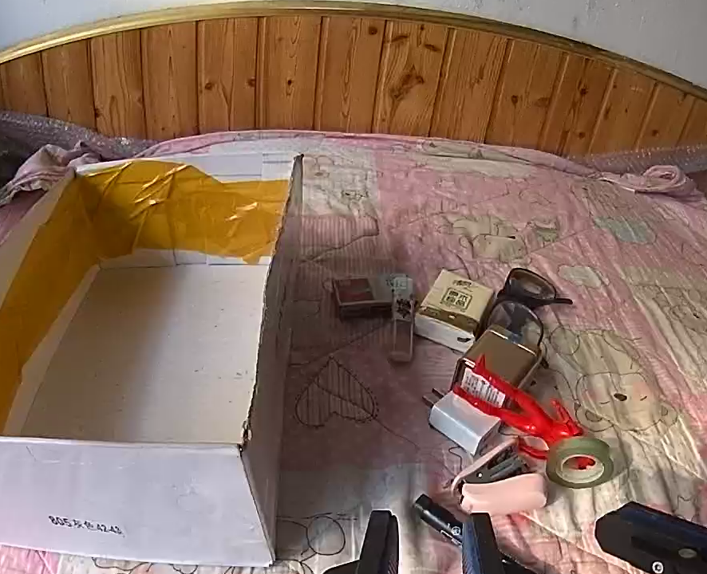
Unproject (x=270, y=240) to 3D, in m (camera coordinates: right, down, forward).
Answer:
(-0.081, -0.047, 0.474)

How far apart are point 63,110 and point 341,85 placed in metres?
0.47

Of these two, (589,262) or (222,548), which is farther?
(589,262)

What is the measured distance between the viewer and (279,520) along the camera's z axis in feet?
0.91

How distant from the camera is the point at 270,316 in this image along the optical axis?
0.26 m

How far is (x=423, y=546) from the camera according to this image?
0.852 ft

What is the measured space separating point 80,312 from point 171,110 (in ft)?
1.41

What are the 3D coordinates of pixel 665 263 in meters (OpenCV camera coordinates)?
(0.420, -0.052, 0.576)

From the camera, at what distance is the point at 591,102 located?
2.374 feet

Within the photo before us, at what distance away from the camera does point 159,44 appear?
655 millimetres

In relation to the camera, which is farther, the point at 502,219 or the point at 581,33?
the point at 581,33

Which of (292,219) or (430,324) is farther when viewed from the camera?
(430,324)

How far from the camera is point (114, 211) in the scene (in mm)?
444

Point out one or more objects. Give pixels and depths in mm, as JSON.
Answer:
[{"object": "open white cardboard box", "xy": [110, 497], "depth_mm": 202}, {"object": "wood-panelled wall", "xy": [349, 75], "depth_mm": 711}]

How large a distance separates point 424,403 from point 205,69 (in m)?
0.62

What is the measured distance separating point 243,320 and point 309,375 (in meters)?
0.09

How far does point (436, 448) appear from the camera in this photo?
0.32 metres

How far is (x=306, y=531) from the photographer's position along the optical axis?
10.63 inches
